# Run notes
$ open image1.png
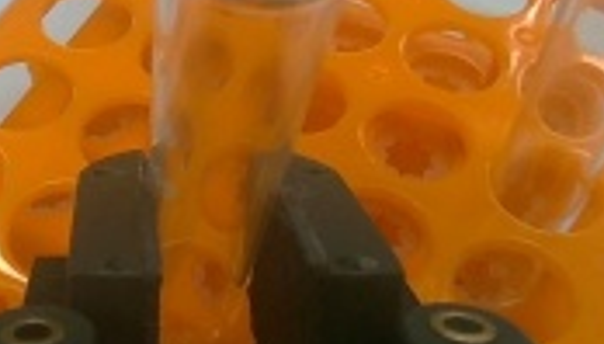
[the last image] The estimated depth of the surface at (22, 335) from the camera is 7 cm.
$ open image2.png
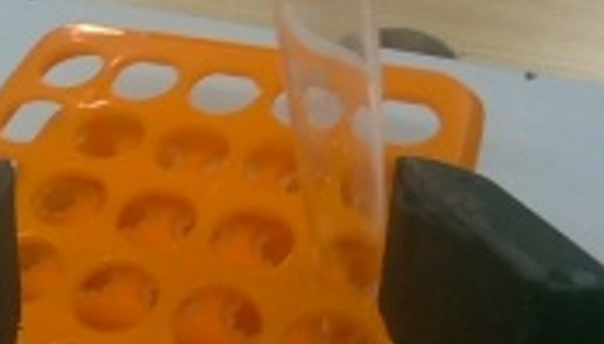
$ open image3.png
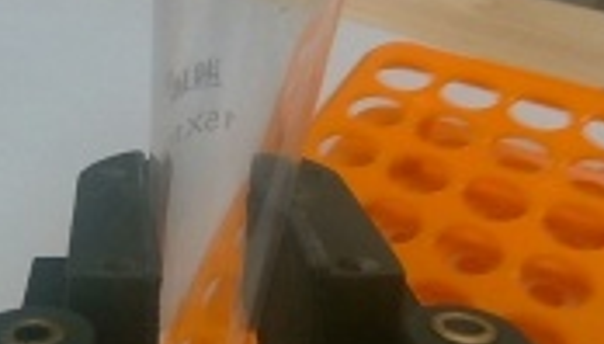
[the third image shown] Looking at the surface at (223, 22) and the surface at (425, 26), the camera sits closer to the surface at (223, 22).
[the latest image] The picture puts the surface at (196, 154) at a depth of 8 cm.
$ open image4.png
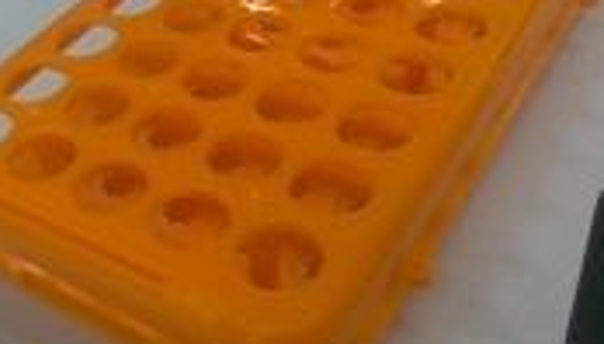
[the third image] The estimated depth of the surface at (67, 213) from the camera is 29 cm.
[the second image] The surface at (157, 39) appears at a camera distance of 22 cm.
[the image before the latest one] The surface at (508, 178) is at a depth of 24 cm.
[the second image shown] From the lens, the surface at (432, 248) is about 9 cm away.
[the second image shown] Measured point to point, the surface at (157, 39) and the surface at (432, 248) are 14 cm apart.
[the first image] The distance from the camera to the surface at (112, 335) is 8 cm.
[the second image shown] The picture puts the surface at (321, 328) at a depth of 15 cm.
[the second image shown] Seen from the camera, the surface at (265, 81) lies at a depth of 20 cm.
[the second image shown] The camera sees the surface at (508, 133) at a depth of 26 cm.
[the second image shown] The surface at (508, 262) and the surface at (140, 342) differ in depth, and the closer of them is the surface at (508, 262).
